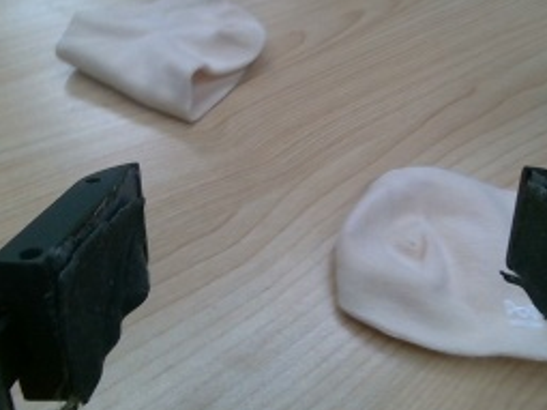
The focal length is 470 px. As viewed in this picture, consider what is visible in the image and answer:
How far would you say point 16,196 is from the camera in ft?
0.616

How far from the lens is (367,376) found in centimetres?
15.2

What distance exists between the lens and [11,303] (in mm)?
65

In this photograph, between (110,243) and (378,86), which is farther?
(378,86)

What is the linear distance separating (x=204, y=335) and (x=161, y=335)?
14mm

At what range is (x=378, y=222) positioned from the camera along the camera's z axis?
0.188 metres

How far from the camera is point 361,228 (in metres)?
0.185

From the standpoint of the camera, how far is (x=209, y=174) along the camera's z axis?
20.1cm

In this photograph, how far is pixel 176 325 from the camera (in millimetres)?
159

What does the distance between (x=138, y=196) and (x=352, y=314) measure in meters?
0.097

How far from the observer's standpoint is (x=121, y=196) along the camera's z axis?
0.282ft

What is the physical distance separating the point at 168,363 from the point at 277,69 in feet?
0.539

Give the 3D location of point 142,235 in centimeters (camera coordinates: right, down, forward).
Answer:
(-2.7, 0.6, 9.6)

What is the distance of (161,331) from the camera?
15.7 cm

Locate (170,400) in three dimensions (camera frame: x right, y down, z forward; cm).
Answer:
(-3.1, 5.9, 14.4)

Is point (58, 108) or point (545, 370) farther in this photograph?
point (58, 108)

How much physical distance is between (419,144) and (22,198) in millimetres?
176

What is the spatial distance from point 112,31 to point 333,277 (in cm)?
16.6

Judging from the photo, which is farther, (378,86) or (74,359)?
(378,86)

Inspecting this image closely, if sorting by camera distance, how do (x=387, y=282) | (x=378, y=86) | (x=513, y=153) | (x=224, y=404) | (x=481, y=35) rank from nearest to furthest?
1. (x=224, y=404)
2. (x=387, y=282)
3. (x=513, y=153)
4. (x=378, y=86)
5. (x=481, y=35)

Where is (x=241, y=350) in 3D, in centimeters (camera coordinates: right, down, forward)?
(-1.0, 4.8, 15.5)

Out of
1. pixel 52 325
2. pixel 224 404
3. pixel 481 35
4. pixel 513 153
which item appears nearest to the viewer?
pixel 52 325

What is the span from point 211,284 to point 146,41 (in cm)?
13.3
